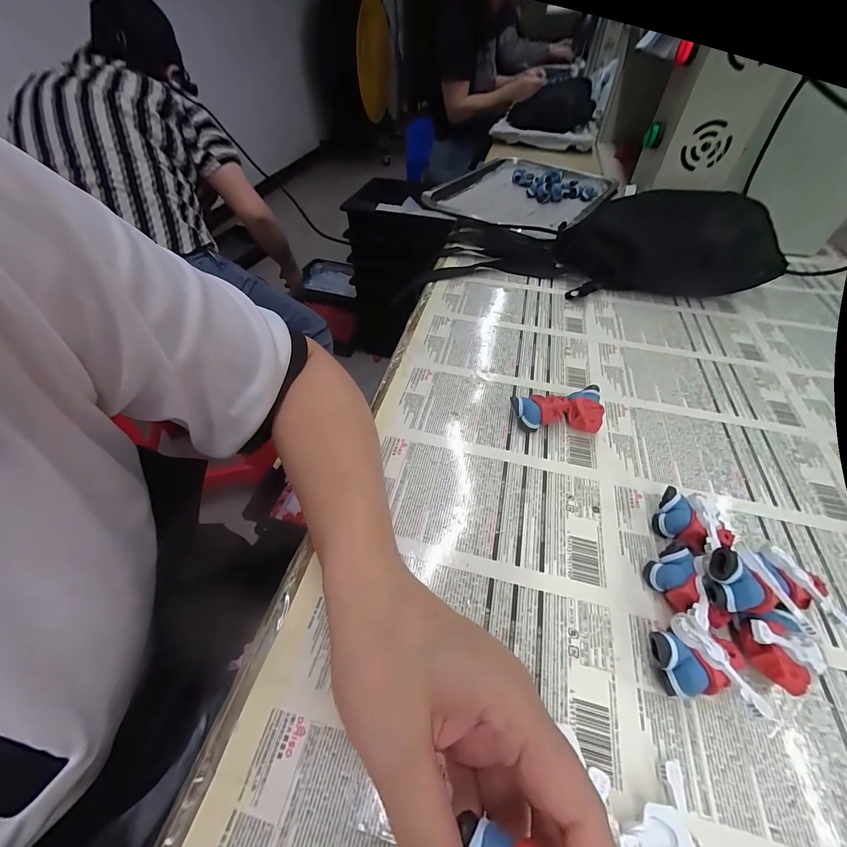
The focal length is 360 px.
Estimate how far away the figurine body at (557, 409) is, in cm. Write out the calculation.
Edges: (518, 420), (603, 407)
Actual span: about 7.6 cm
Apparent span = sqrt((603 - 518)^2 + (420 - 407)^2) = 86 px
Distance from the camera = focal length * actual span / apparent span = 360 * 7.6 / 86 = 31.8 cm
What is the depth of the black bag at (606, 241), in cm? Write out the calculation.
Edges: (427, 273), (787, 271)
Actual span: about 46.8 cm
Apparent span = sqrt((787 - 427)^2 + (273 - 271)^2) = 360 px
Distance from the camera = focal length * actual span / apparent span = 360 * 46.8 / 360 = 46.8 cm
